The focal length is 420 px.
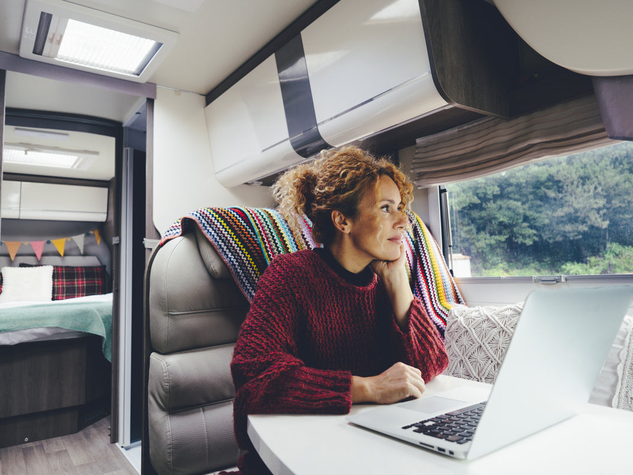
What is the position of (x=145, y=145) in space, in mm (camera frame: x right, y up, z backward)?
(-1248, 671, -3047)

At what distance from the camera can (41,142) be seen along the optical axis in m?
3.06

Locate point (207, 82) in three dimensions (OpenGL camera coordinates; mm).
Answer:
(-650, 923, -2495)

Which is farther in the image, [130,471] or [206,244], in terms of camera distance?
[130,471]

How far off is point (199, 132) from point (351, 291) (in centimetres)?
186

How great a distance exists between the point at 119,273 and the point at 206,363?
5.06 feet

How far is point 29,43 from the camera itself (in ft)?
6.34

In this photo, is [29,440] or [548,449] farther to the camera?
[29,440]

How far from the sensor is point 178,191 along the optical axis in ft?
8.10

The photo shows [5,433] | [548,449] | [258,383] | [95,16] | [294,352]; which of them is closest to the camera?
[548,449]

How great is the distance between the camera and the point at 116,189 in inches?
114

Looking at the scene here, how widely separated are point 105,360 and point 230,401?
2.14 m

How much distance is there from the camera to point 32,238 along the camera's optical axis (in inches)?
160

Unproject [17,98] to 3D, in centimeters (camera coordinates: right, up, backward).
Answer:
(-182, 84, -254)

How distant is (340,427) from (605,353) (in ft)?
1.56

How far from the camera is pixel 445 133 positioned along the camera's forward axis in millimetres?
1984

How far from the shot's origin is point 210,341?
1.60 metres

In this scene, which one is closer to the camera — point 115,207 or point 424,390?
point 424,390

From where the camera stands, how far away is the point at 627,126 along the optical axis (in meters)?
1.24

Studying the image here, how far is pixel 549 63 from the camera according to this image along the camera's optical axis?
163 cm

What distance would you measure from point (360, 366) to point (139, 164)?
95.3 inches

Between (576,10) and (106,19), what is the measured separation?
174cm

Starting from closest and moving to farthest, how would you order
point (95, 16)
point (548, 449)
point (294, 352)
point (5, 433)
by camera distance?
1. point (548, 449)
2. point (294, 352)
3. point (95, 16)
4. point (5, 433)
